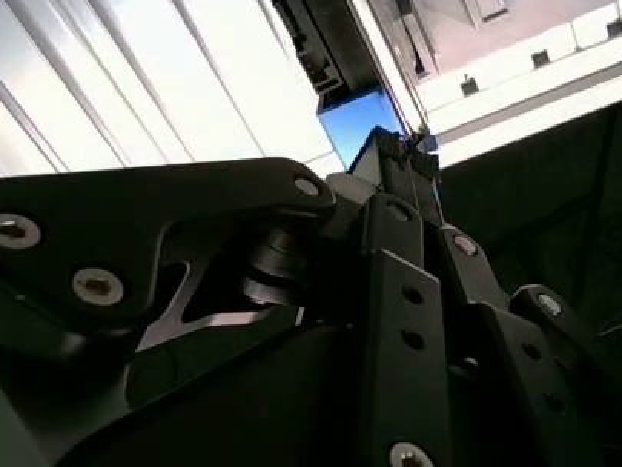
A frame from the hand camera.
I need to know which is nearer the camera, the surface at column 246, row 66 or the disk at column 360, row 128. It's the disk at column 360, row 128.
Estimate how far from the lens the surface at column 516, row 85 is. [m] Its depth is about 0.319 m.
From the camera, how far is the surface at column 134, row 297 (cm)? The depth is 7.5 cm.
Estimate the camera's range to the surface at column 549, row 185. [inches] 49.0 in, roughly.
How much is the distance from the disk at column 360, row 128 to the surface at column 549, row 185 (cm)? It's about 118.0 cm.
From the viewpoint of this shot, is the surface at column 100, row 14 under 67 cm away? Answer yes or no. yes
